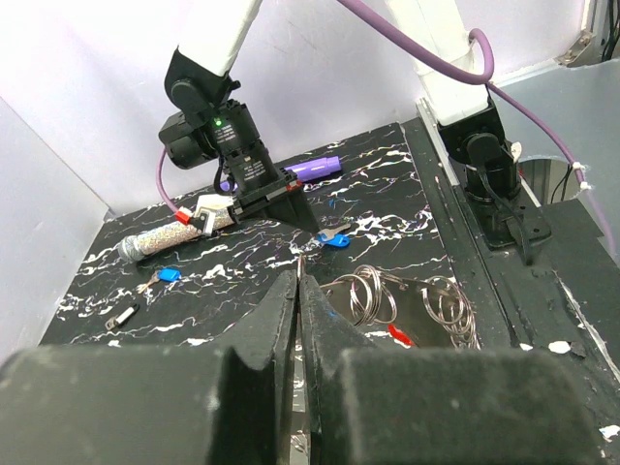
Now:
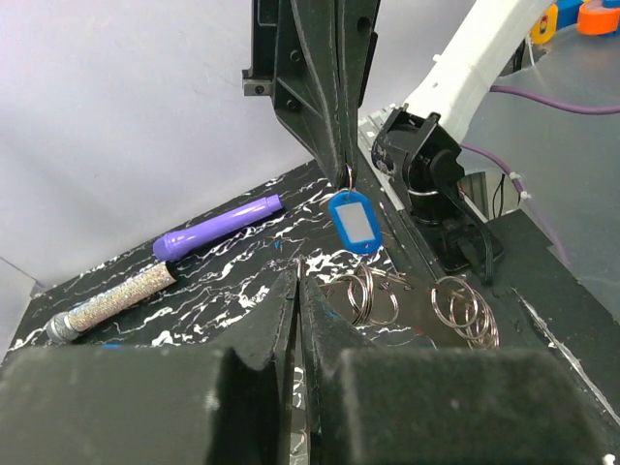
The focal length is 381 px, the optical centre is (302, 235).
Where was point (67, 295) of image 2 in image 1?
[135, 224]
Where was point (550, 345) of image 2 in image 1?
[580, 326]
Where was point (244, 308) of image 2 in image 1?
[293, 254]
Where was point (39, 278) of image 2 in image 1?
[112, 205]
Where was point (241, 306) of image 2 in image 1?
[291, 252]
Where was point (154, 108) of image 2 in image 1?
[236, 60]
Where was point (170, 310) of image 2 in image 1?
[225, 247]
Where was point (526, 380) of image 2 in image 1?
on the gripper
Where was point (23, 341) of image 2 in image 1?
[95, 256]
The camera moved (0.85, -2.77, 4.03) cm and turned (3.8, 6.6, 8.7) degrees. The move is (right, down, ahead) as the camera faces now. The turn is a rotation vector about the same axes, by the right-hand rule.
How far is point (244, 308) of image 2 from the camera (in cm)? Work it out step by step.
In image 1: (293, 254)
Lens distortion: small
Without the rotation = (293, 254) rotated by (-3.8, -6.6, -8.7) degrees = (254, 284)
Parallax in y = 284 - 308 = -24 px
Pixels from centre = 284 - 235 = 49 px
Depth = (focal length · move down - pixels from centre · move ahead) / parallax = (381 · (-2.77) - 49 · 4.03) / (-24) = (-1055.37 - 197.47) / (-24) = -1252.84 / (-24) = 52.2 cm
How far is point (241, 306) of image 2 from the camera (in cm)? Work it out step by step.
In image 1: (291, 252)
Lens distortion: small
Without the rotation = (291, 252) rotated by (-3.8, -6.6, -8.7) degrees = (251, 283)
Parallax in y = 283 - 306 = -23 px
Pixels from centre = 283 - 235 = 48 px
Depth = (focal length · move down - pixels from centre · move ahead) / parallax = (381 · (-2.77) - 48 · 4.03) / (-23) = (-1055.37 - 193.44) / (-23) = -1248.81 / (-23) = 54.3 cm
